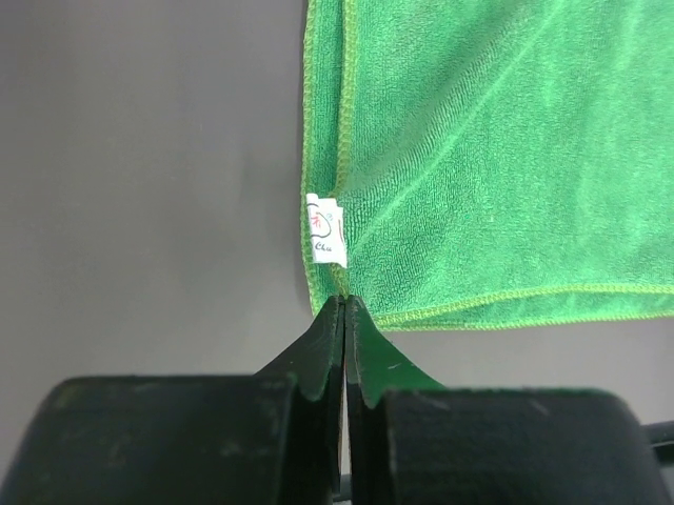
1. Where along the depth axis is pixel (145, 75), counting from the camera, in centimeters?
15.7 cm
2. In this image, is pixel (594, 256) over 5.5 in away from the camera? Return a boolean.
True
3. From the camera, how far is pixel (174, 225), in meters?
0.176 m
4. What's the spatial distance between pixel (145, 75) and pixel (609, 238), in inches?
9.4 in
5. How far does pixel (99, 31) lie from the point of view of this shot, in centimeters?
14.9 cm
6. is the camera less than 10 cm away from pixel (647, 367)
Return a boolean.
False
